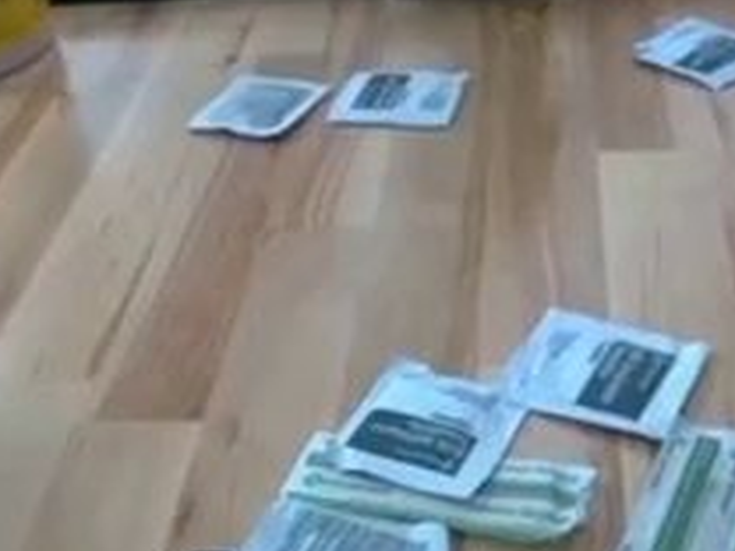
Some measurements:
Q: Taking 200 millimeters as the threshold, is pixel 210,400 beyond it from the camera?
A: yes
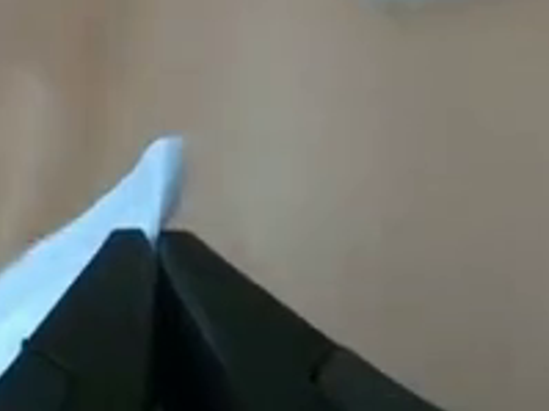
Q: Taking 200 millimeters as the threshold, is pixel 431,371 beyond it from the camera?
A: no
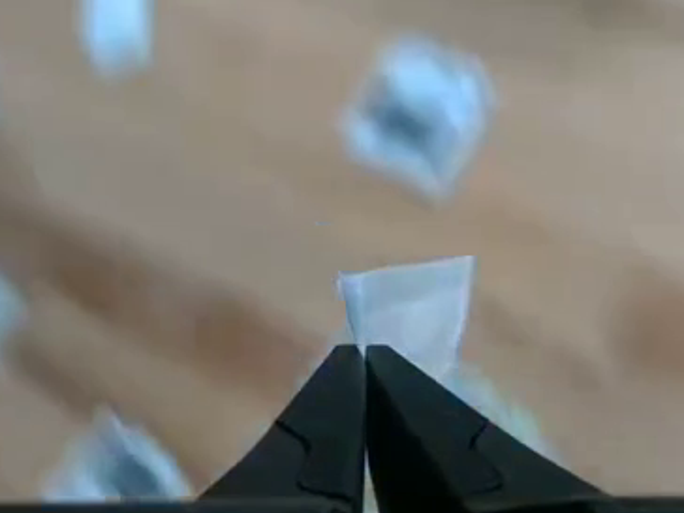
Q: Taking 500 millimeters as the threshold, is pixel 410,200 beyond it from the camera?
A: no
